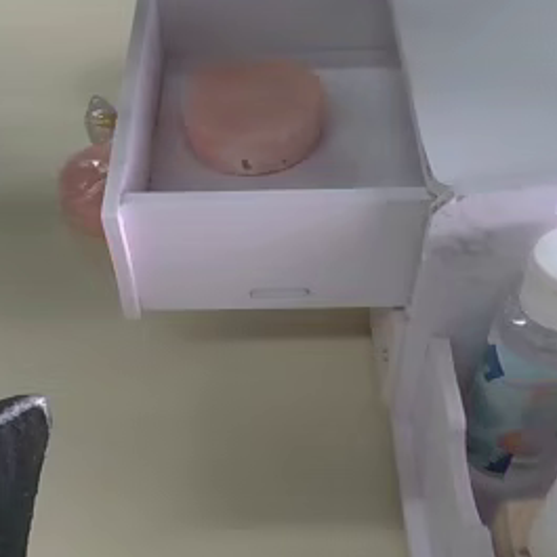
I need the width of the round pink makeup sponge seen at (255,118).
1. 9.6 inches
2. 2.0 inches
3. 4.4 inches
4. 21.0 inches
2
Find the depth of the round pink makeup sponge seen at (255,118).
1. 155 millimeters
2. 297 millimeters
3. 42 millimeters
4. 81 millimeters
2
